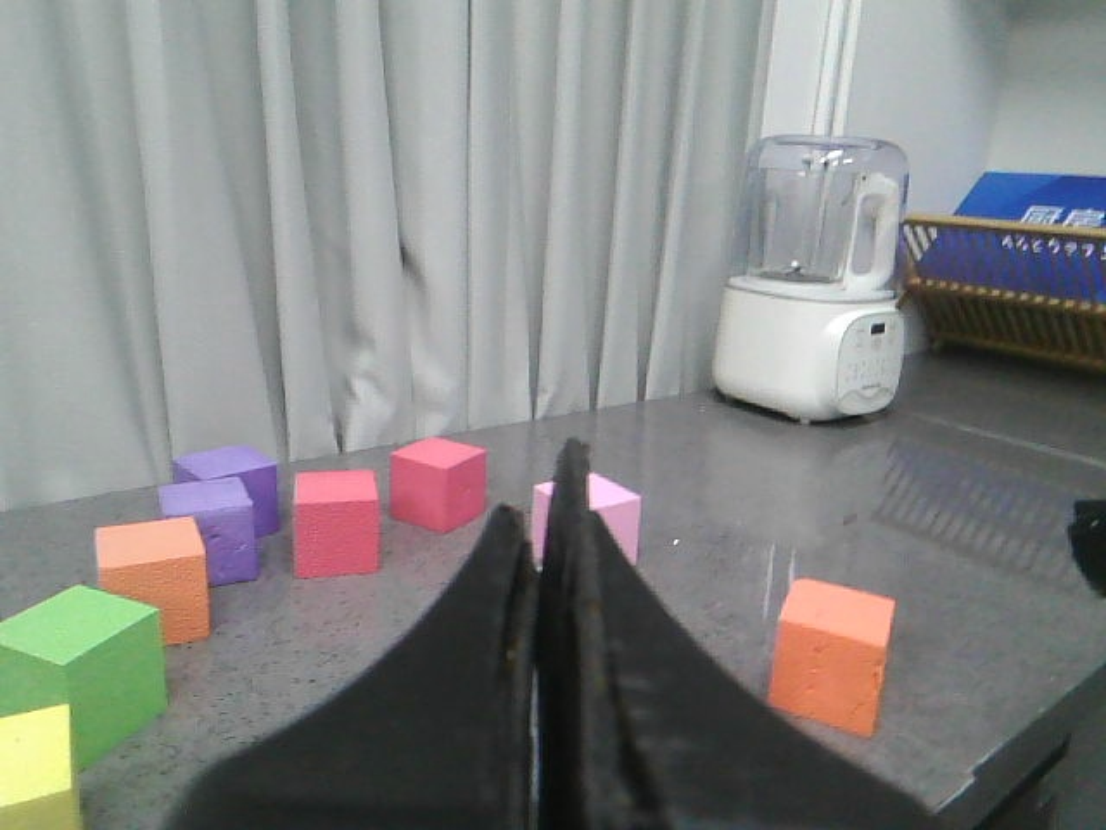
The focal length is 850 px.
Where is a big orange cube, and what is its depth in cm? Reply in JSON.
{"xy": [835, 626], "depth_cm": 48.9}
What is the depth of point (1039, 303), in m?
1.40
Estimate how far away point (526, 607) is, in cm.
10.8
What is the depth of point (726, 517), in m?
0.79
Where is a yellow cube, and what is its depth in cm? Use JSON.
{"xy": [37, 768], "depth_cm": 34.4}
